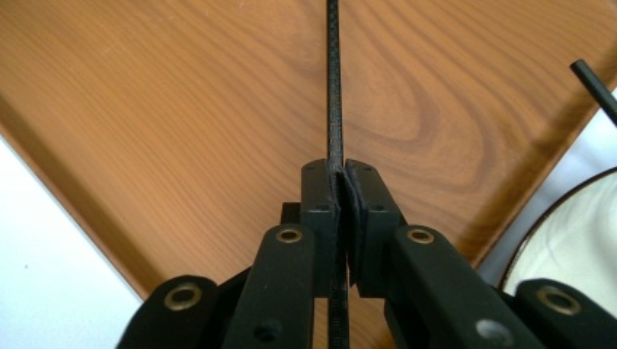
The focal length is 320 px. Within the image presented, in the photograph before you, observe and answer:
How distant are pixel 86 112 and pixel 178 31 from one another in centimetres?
5.7

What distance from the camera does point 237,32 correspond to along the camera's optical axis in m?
0.155

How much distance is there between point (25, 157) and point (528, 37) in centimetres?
23.7

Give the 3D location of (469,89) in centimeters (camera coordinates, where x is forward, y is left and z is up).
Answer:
(14.7, -7.6, 4.0)

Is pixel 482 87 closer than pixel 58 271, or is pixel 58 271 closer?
pixel 58 271

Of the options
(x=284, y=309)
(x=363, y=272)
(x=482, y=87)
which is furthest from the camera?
(x=482, y=87)

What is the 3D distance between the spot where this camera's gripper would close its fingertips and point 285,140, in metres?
0.040

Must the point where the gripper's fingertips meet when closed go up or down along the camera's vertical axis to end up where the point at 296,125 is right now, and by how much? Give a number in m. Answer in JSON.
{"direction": "up", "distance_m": 0.028}

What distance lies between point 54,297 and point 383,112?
15.5cm

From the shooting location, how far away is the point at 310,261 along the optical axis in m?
0.064

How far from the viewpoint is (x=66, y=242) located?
0.129 metres

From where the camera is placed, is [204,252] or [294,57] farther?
[294,57]

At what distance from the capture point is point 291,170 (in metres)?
0.137

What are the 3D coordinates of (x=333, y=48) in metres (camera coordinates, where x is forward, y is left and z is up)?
(0.126, -0.010, 0.050)

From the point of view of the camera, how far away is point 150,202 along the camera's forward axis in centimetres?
13.2

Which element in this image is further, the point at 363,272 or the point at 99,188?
the point at 99,188

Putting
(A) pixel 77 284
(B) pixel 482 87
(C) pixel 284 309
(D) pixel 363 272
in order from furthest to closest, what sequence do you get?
(B) pixel 482 87 > (A) pixel 77 284 > (D) pixel 363 272 > (C) pixel 284 309

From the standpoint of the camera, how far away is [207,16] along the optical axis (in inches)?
6.19

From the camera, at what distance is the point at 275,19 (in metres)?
0.157

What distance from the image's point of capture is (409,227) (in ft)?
0.245

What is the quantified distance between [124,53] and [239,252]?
111 mm

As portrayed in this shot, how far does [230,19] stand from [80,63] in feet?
0.243

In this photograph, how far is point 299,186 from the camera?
0.442ft

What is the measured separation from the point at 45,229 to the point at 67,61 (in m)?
0.079

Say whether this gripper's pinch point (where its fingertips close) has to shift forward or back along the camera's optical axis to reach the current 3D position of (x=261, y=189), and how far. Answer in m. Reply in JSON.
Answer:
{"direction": "forward", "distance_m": 0.022}

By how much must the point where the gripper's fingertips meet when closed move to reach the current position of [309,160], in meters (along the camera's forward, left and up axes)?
(0.026, 0.008, 0.012)

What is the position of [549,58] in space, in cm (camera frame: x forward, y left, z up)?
(15.2, -11.7, 5.6)
